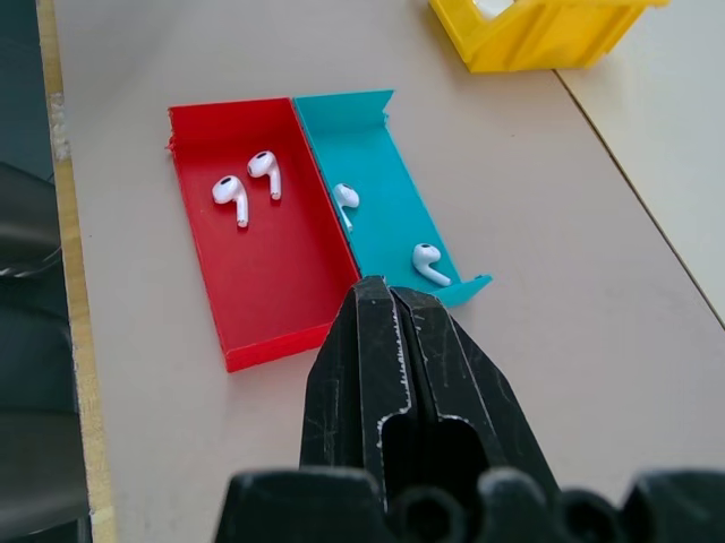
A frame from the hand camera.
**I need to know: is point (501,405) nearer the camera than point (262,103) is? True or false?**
true

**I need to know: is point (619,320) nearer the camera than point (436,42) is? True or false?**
true

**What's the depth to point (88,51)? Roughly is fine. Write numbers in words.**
thirty centimetres

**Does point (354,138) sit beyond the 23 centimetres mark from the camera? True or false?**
true

